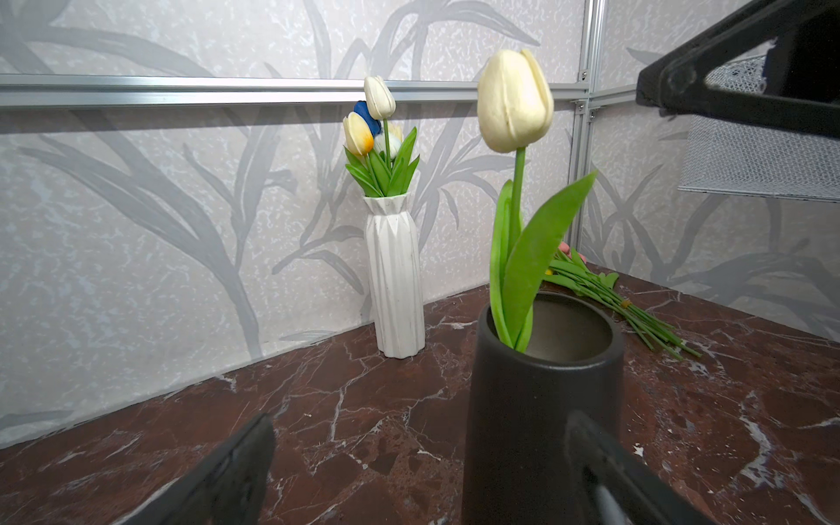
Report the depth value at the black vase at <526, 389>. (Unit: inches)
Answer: Looking through the camera, the black vase at <526, 389> is about 5.2 in away.
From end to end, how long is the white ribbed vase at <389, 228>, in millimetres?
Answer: The overall length of the white ribbed vase at <389, 228> works out to 237 mm.
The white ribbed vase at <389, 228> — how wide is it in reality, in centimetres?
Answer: The width across the white ribbed vase at <389, 228> works out to 7.4 cm.
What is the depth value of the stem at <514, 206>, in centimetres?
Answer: The stem at <514, 206> appears at a camera distance of 17.0 cm.
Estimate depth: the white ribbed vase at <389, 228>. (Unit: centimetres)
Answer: From where the picture was taken, the white ribbed vase at <389, 228> is about 40.8 cm away.
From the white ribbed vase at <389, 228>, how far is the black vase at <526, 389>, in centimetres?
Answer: The direct distance between the white ribbed vase at <389, 228> and the black vase at <526, 389> works out to 30.5 cm.
